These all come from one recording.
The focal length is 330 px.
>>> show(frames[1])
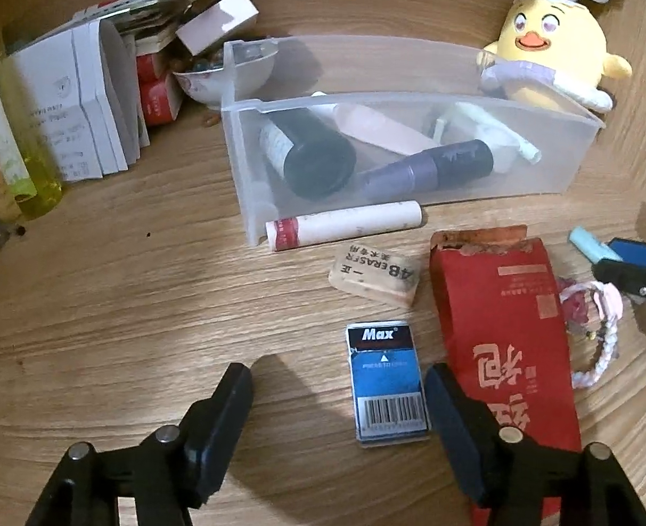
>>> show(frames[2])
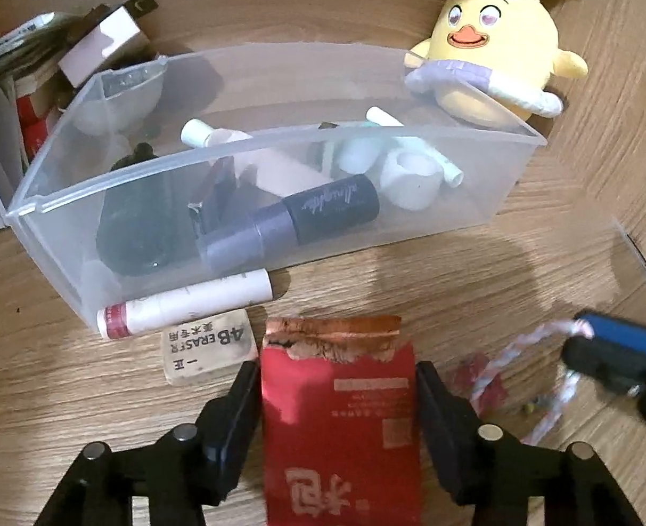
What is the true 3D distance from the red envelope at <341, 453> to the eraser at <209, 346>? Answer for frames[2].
66 mm

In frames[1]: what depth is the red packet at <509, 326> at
112 mm

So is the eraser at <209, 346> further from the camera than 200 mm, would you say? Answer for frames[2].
no

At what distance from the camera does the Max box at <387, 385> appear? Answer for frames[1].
115 mm

